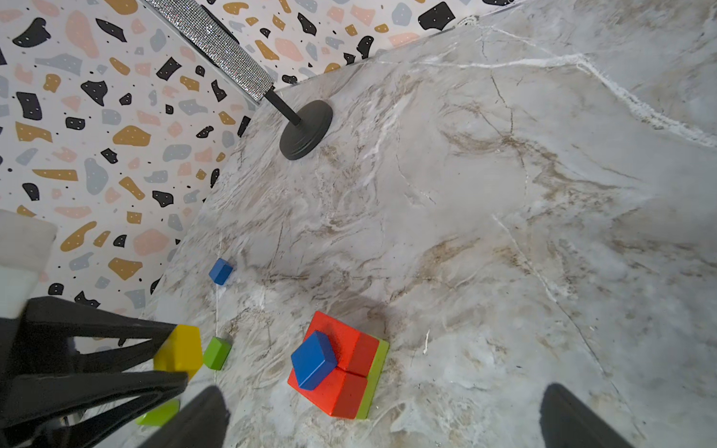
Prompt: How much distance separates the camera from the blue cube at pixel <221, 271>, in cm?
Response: The blue cube at pixel <221, 271> sits about 51.6 centimetres away.

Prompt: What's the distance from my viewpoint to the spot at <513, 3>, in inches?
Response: Approximately 16.4 inches.

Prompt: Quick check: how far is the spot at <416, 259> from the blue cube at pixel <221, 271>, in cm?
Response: 33.6 centimetres or so.

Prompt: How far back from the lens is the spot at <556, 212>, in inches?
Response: It's roughly 9.7 inches from the lens.

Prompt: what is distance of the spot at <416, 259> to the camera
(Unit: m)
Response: The depth is 0.311 metres.

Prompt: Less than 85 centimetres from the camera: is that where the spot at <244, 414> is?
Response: Yes

